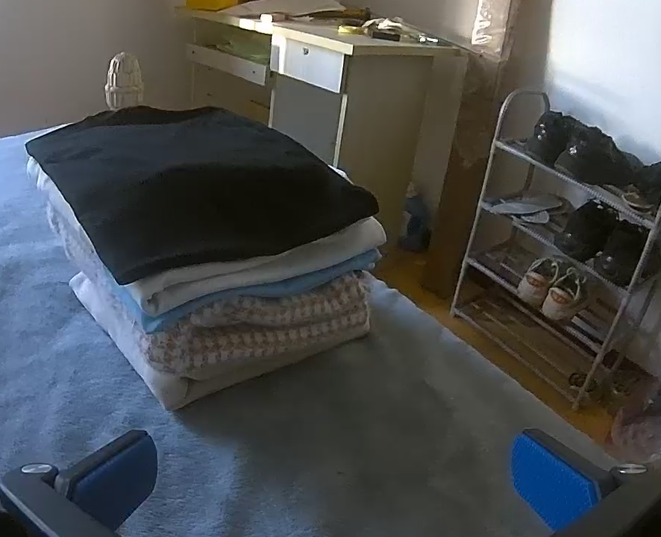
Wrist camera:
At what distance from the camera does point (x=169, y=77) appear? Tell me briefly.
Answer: In camera coordinates, point (x=169, y=77) has a depth of 5.7 ft.
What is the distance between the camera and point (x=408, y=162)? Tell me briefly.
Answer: In this image, the depth of point (x=408, y=162) is roughly 4.9 ft.
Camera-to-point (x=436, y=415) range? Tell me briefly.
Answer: In camera coordinates, point (x=436, y=415) has a depth of 1.8 ft.
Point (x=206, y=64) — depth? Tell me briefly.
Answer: From the lens, point (x=206, y=64) is about 5.1 ft away.
